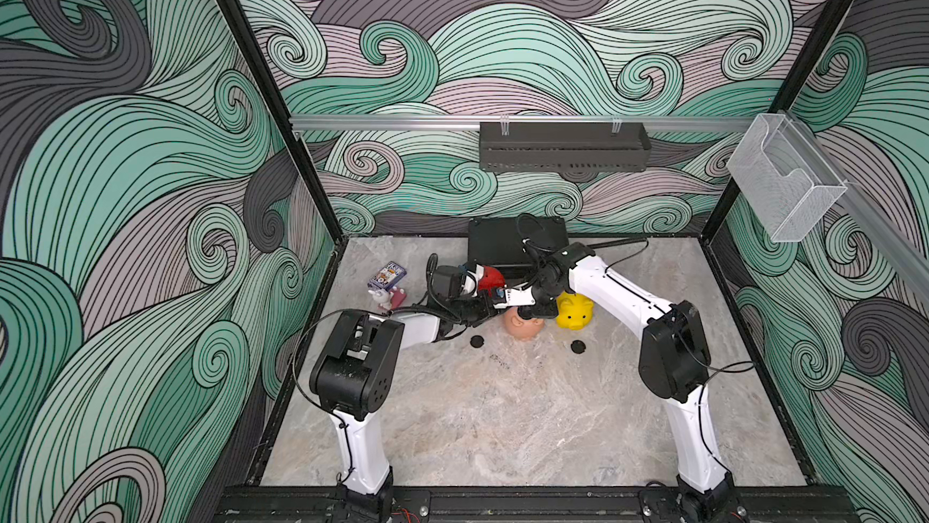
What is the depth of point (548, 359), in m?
0.966
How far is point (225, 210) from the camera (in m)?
0.787
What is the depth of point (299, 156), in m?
1.030
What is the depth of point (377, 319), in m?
0.579
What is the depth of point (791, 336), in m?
0.928
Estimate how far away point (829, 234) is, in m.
0.818
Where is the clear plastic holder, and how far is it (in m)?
(772, 168), 0.841 m
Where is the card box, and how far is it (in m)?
(387, 278), 1.105 m
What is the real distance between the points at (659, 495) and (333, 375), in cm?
65.7
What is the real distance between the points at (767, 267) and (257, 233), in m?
1.257
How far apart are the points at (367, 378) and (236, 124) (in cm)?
66.2
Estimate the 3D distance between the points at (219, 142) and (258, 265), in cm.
27.2
